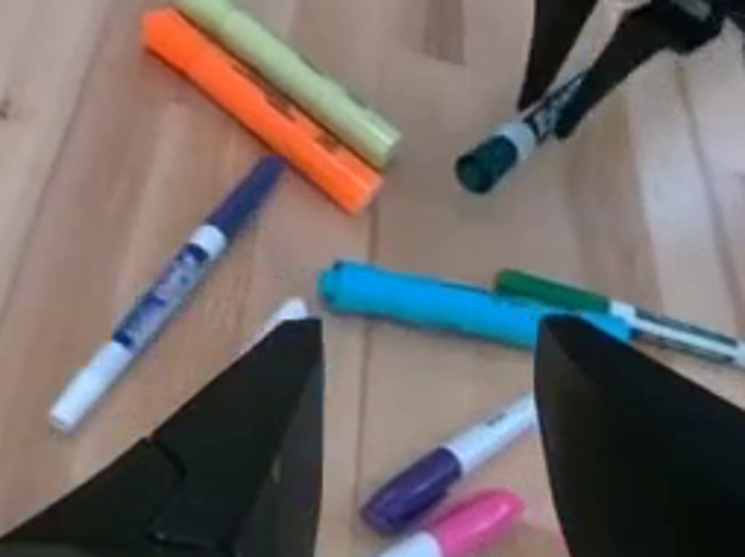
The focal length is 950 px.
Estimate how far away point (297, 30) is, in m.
0.44
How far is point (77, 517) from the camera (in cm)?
6.2
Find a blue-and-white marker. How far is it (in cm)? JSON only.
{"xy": [165, 294], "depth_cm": 31.7}
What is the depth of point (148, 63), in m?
0.40
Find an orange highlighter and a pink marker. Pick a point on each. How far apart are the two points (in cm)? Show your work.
Orange highlighter: pixel (180, 45), depth: about 39.1 cm
Pink marker: pixel (479, 517), depth: about 30.1 cm
Offset in the image plane: about 19.8 cm
Depth offset = 39.1 - 30.1 = 9.0 cm
Distance = sqrt(offset in the image plane^2 + depth offset^2) = sqrt(19.8^2 + 9.0^2) = 21.7 cm
